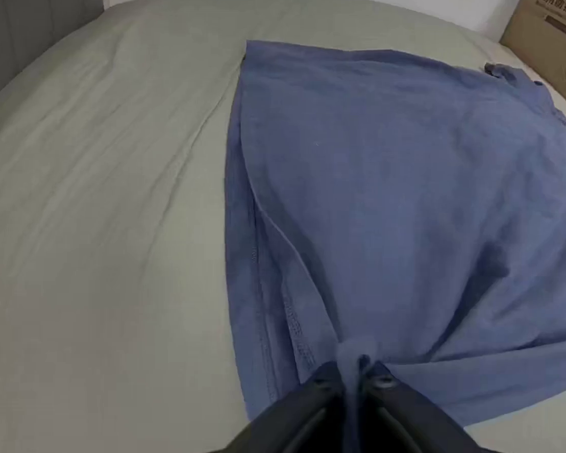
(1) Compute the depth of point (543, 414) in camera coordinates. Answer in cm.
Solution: Approximately 10.3 cm.
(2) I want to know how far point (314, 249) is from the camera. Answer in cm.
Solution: Approximately 16.6 cm.
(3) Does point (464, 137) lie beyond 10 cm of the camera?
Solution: Yes.
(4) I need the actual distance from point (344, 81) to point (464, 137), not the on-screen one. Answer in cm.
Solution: Approximately 14.0 cm.
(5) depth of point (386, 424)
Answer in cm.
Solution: Approximately 6.3 cm.
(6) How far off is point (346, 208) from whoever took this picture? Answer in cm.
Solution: Approximately 18.6 cm.
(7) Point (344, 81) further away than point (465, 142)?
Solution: Yes.
